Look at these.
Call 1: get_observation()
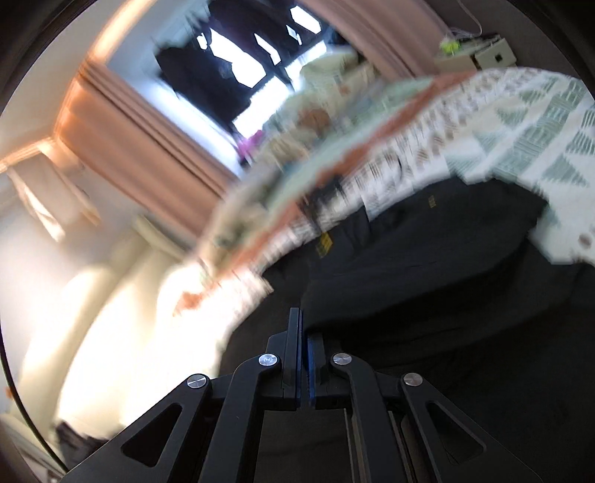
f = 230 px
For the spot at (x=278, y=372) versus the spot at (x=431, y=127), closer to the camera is the spot at (x=278, y=372).
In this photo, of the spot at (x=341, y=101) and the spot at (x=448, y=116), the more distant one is the spot at (x=341, y=101).
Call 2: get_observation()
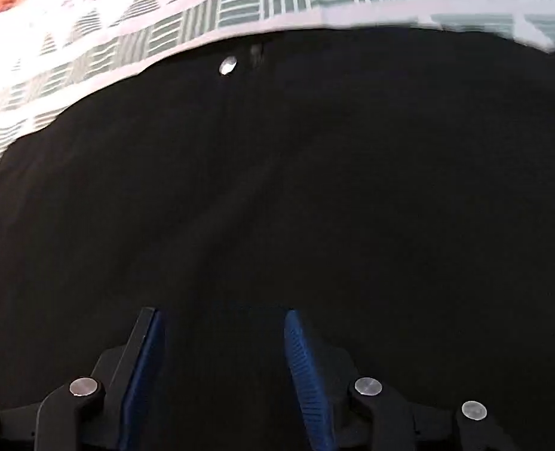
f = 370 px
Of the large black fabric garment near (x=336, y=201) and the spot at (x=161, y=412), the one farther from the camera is the large black fabric garment near (x=336, y=201).
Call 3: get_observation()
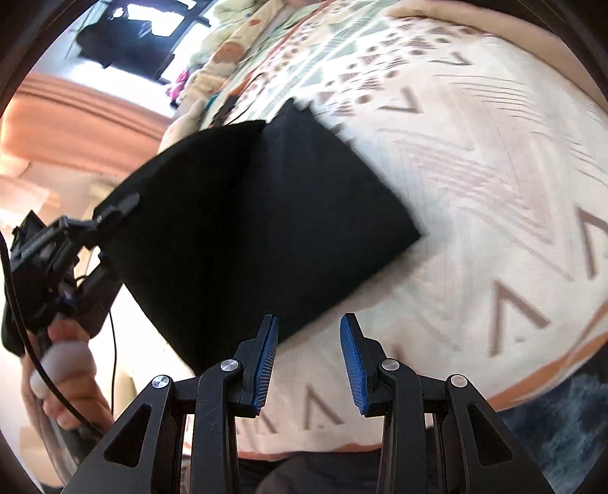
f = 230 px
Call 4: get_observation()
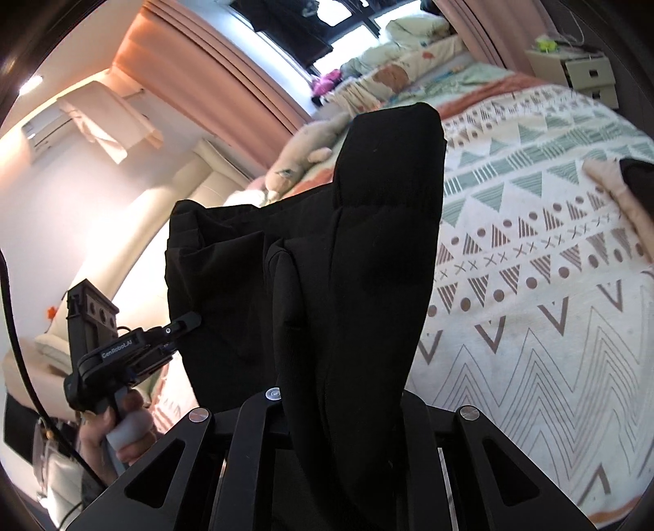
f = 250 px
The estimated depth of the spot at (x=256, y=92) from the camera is 1237mm.
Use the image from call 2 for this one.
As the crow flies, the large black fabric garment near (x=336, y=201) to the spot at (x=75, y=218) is 168mm.
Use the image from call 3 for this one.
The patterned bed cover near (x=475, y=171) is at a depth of 123mm.
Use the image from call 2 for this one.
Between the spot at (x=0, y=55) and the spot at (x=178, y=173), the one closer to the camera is the spot at (x=178, y=173).
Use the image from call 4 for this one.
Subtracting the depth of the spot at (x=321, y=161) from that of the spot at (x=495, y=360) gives -992mm.
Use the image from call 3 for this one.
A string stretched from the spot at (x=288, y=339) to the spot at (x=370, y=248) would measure 114mm.
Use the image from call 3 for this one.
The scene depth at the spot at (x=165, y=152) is 186mm.
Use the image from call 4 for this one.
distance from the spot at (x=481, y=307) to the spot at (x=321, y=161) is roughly 1166mm
